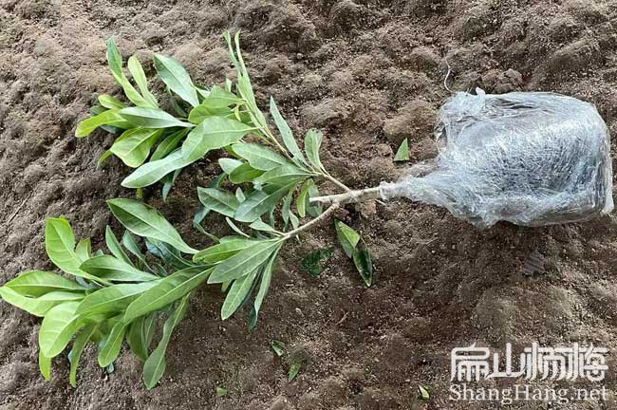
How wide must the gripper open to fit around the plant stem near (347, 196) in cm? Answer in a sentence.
A gripper closing on the plant stem near (347, 196) needs an opening of about 1.2 cm.
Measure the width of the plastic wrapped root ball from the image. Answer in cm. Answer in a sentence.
The plastic wrapped root ball has a width of 14.7 cm.
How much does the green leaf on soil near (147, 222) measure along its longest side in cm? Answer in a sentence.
The object referred to as the green leaf on soil near (147, 222) is roughly 11.3 cm long.
